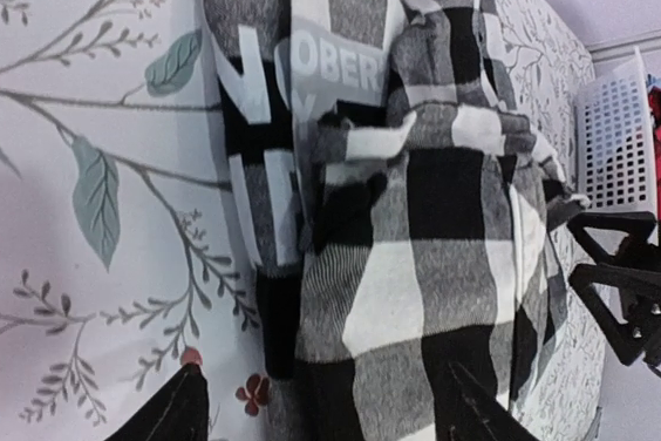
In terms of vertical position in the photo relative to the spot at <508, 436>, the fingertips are further up.
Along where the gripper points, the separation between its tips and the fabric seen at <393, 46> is 12.8 centimetres.
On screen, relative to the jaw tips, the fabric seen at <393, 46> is higher.
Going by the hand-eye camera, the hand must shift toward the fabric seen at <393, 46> up.
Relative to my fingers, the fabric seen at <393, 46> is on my right.
